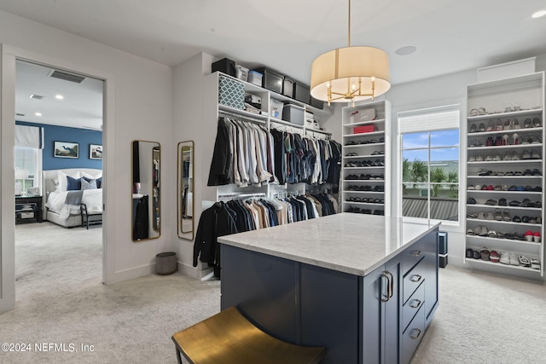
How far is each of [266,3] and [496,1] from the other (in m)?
2.01

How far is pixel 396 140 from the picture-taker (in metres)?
4.64

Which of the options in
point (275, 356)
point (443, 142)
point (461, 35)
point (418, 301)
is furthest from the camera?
point (443, 142)

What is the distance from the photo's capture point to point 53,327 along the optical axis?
2.29 m

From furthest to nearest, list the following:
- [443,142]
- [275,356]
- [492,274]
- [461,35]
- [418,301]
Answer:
[443,142] → [492,274] → [461,35] → [418,301] → [275,356]

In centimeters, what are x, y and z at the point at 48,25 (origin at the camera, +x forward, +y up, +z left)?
(278, 159, 227)

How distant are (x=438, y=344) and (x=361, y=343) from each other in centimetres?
145

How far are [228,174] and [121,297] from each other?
1.71m

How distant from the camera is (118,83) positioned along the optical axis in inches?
130

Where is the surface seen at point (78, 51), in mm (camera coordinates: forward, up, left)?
(3002, 1426, 2130)

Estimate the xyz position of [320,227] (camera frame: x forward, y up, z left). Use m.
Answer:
(2.12, -0.35, -0.37)

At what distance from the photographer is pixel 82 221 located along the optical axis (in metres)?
6.68

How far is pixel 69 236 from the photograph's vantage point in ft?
18.8

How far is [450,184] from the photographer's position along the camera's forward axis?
14.0ft

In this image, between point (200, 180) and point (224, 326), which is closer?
point (224, 326)

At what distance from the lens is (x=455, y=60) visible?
11.9 ft

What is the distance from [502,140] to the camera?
3568 millimetres

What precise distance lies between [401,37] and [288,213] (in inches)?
99.0

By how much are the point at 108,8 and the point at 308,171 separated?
309cm

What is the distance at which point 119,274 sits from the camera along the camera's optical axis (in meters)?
3.31

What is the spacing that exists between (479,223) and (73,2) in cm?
537

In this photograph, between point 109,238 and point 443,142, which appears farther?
point 443,142

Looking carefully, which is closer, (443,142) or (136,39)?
(136,39)
